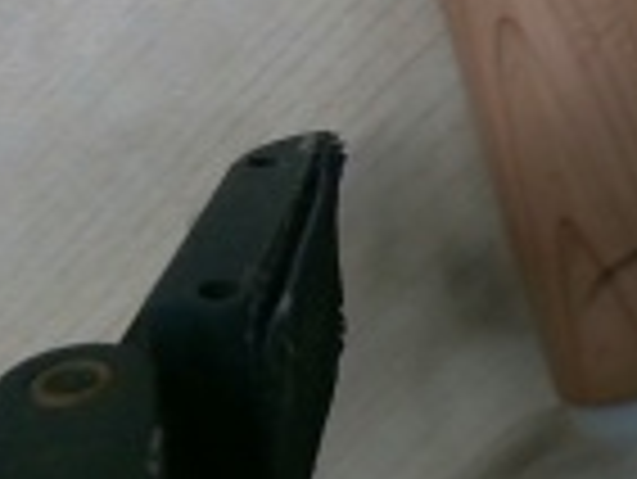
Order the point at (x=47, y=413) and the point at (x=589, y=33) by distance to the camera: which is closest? point at (x=47, y=413)
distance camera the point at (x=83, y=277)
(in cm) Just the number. 12.6
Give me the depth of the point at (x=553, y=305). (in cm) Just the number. 10.1
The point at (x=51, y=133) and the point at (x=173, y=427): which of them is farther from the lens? point at (x=51, y=133)
